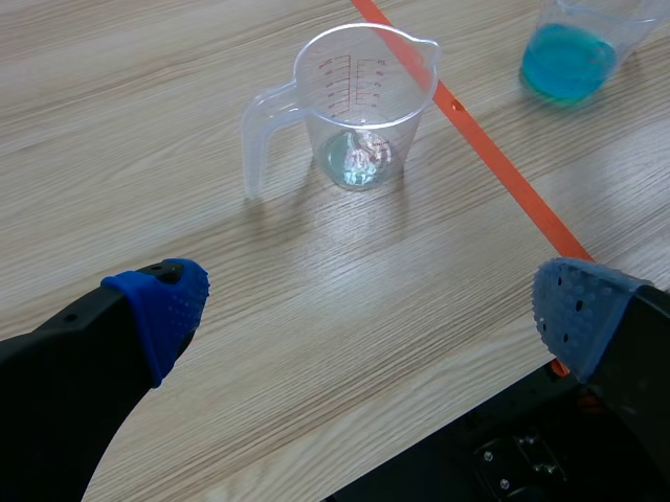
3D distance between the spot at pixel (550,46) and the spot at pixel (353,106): 17.4 centimetres
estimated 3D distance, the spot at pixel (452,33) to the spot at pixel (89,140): 35.5 centimetres
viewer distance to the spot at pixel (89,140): 34.5 centimetres
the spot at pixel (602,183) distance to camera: 33.7 centimetres
